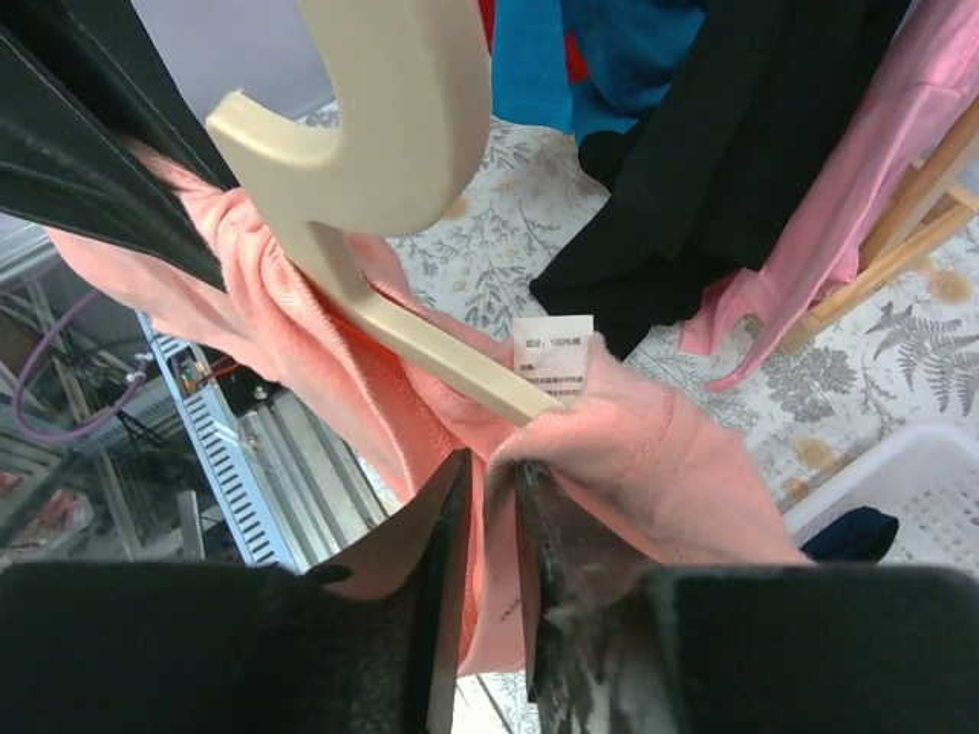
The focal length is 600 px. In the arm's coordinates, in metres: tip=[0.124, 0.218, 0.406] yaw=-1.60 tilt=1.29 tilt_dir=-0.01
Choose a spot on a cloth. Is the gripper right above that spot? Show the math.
Cloth: pixel (926, 83)
Spot straight below the gripper: (492, 448)
Error right in the picture ≈ 0.162 m
Error up in the picture ≈ 0.147 m
Picture right, in the arm's axes = (cos(yaw), sin(yaw)) = (cos(-1.60), sin(-1.60)) = (-0.029, -1.000)
Picture up, in the arm's axes = (-sin(yaw), cos(yaw)) = (1.000, -0.029)
Move = error right × picture right + error up × picture up = 0.162 × (-0.029, -1.000) + 0.147 × (1.000, -0.029) = (0.142, -0.166) m
Target = tip + move = (0.124, 0.218) + (0.142, -0.166) = (0.266, 0.052) m
Distance to move = √(0.142² + (-0.166)²) = 0.218 m
Lined up (within 0.02 m)? 0.218 ≥ 0.02, so no
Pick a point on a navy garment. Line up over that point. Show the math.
Navy garment: pixel (858, 535)
Spot straight below the gripper: (492, 448)
Error right in the picture ≈ 0.256 m
Error up in the picture ≈ 0.029 m (measured parallel to the ground, though from here the point appears below the landing spot)
Picture right, in the arm's axes = (cos(yaw), sin(yaw)) = (cos(-1.60), sin(-1.60)) = (-0.029, -1.000)
Picture up, in the arm's axes = (-sin(yaw), cos(yaw)) = (1.000, -0.029)
Move = error right × picture right + error up × picture up = 0.256 × (-0.029, -1.000) + 0.029 × (1.000, -0.029) = (0.022, -0.257) m
Target = tip + move = (0.124, 0.218) + (0.022, -0.257) = (0.146, -0.039) m
Distance to move = √(0.022² + (-0.257)²) = 0.258 m
Lined up already (within 0.02 m)? 0.258 ≥ 0.02, so no
